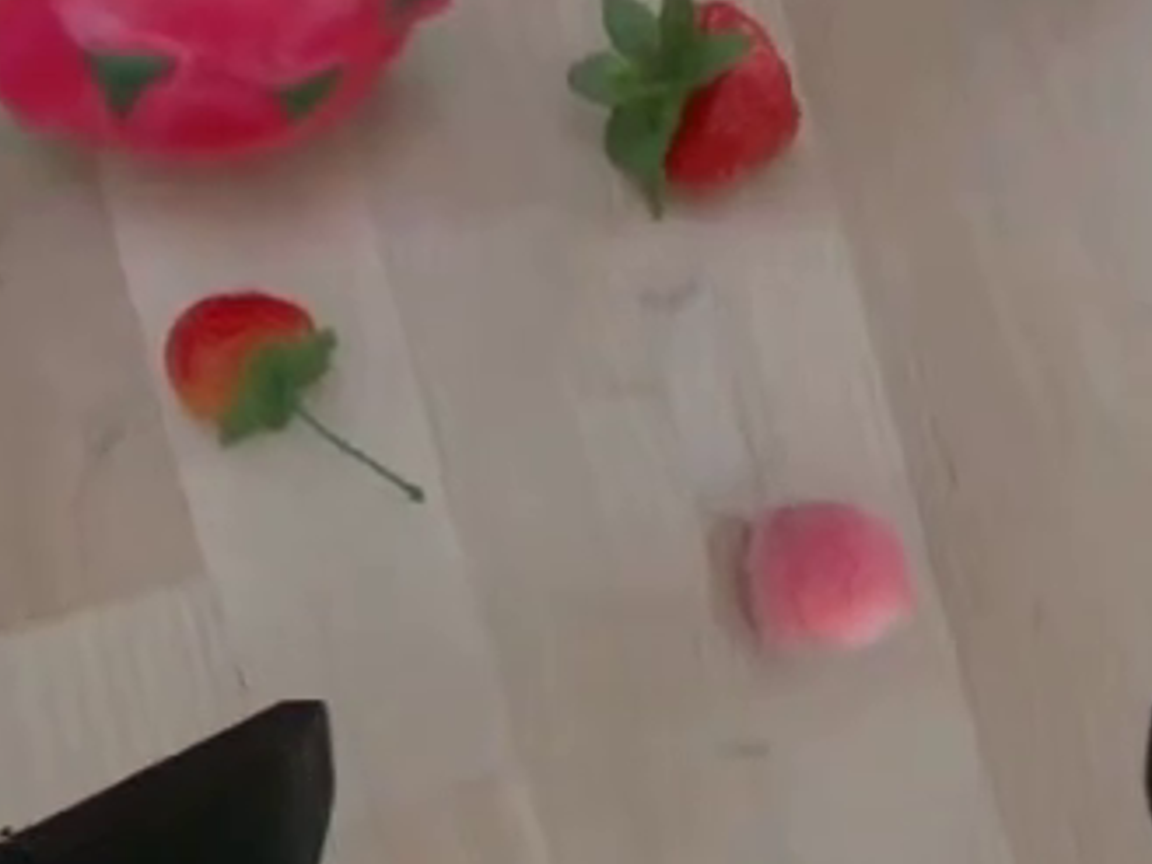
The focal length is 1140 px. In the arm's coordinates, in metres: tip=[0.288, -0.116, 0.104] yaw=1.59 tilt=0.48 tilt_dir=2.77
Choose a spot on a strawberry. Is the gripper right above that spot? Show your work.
Strawberry: at (695, 99)
Spot straight below the gripper: (570, 693)
Offset right in the picture ~ 0.019 m
Offset up in the picture ~ 0.110 m
Picture right, in the arm's axes = (cos(yaw), sin(yaw)) = (cos(1.59), sin(1.59)) = (-0.019, 1.000)
Picture up, in the arm's axes = (-sin(yaw), cos(yaw)) = (-1.000, -0.019)
Move = offset right * picture right + offset up * picture up = 0.019 * (-0.019, 1.000) + 0.110 * (-1.000, -0.019) = (-0.110, 0.017) m
Goal = tip + move = (0.288, -0.116) + (-0.110, 0.017) = (0.178, -0.099) m
Distance to move = sqrt((-0.110)**2 + 0.017**2) = 0.111 m
Lined up (within 0.02 m)? 0.111 >= 0.02, so no
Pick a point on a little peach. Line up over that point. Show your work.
Little peach: at (824, 575)
Spot straight below the gripper: (570, 693)
Offset right in the picture ~ 0.045 m
Offset up in the picture ~ 0.023 m
Picture right, in the arm's axes = (cos(yaw), sin(yaw)) = (cos(1.59), sin(1.59)) = (-0.019, 1.000)
Picture up, in the arm's axes = (-sin(yaw), cos(yaw)) = (-1.000, -0.019)
Move = offset right * picture right + offset up * picture up = 0.045 * (-0.019, 1.000) + 0.023 * (-1.000, -0.019) = (-0.024, 0.045) m
Goal = tip + move = (0.288, -0.116) + (-0.024, 0.045) = (0.264, -0.071) m
Distance to move = sqrt((-0.024)**2 + 0.045**2) = 0.051 m
Lined up to begin with (within 0.02 m)? 0.051 >= 0.02, so no
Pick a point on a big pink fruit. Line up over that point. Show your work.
Big pink fruit: at (208, 29)
Spot straight below the gripper: (570, 693)
Offset right in the picture ~ -0.063 m
Offset up in the picture ~ 0.105 m
Picture right, in the arm's axes = (cos(yaw), sin(yaw)) = (cos(1.59), sin(1.59)) = (-0.019, 1.000)
Picture up, in the arm's axes = (-sin(yaw), cos(yaw)) = (-1.000, -0.019)
Move = offset right * picture right + offset up * picture up = -0.063 * (-0.019, 1.000) + 0.105 * (-1.000, -0.019) = (-0.104, -0.065) m
Goal = tip + move = (0.288, -0.116) + (-0.104, -0.065) = (0.184, -0.181) m
Distance to move = sqrt((-0.104)**2 + (-0.065)**2) = 0.123 m
Lined up to begin with (within 0.02 m)? 0.123 >= 0.02, so no
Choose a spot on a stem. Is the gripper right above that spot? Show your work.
Stem: at (355, 452)
Spot straight below the gripper: (570, 693)
Offset right in the picture ~ -0.040 m
Offset up in the picture ~ 0.044 m
Picture right, in the arm's axes = (cos(yaw), sin(yaw)) = (cos(1.59), sin(1.59)) = (-0.019, 1.000)
Picture up, in the arm's axes = (-sin(yaw), cos(yaw)) = (-1.000, -0.019)
Move = offset right * picture right + offset up * picture up = -0.040 * (-0.019, 1.000) + 0.044 * (-1.000, -0.019) = (-0.043, -0.041) m
Goal = tip + move = (0.288, -0.116) + (-0.043, -0.041) = (0.245, -0.157) m
Distance to move = sqrt((-0.043)**2 + (-0.041)**2) = 0.059 m
Lined up (within 0.02 m)? 0.059 >= 0.02, so no
